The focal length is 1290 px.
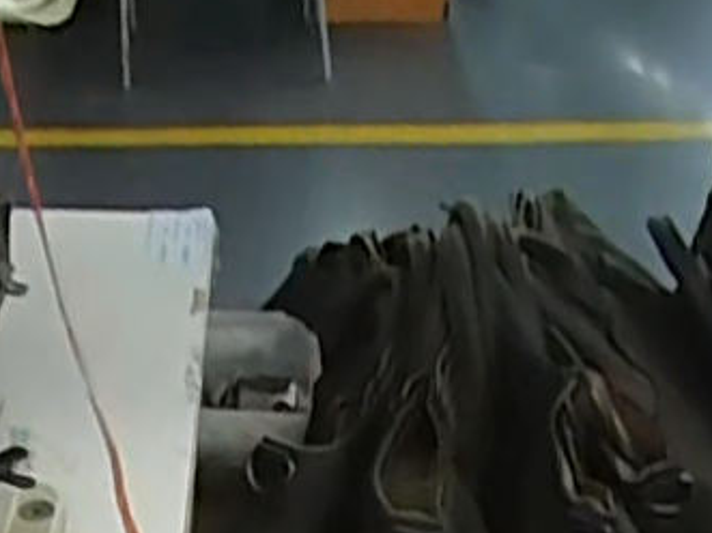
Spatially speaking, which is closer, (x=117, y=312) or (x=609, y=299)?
(x=117, y=312)

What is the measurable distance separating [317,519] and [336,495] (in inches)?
0.80

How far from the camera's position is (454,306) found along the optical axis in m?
0.703

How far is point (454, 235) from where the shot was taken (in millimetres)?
733

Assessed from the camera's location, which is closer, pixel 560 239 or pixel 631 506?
pixel 631 506

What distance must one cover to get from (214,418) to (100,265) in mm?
111

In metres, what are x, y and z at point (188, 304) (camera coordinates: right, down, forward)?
(-0.093, 0.021, 0.713)

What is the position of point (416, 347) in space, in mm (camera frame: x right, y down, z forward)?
(34, 46, 742)

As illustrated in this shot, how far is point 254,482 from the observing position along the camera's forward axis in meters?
0.661

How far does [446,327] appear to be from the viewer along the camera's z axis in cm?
72.1

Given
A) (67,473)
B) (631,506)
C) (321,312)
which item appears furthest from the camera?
(321,312)

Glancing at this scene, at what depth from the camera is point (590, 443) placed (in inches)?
26.72

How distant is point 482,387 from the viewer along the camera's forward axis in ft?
2.217

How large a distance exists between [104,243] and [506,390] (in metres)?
0.251

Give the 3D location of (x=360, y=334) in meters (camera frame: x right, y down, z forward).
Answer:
(0.002, 0.041, 0.780)

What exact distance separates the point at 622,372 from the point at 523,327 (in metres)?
0.084

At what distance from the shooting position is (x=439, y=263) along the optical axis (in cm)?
73.0

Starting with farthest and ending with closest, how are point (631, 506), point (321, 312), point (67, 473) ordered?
point (321, 312) → point (631, 506) → point (67, 473)

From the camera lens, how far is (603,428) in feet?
2.226

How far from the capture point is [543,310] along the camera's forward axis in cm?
73.1

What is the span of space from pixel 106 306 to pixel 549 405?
241 millimetres
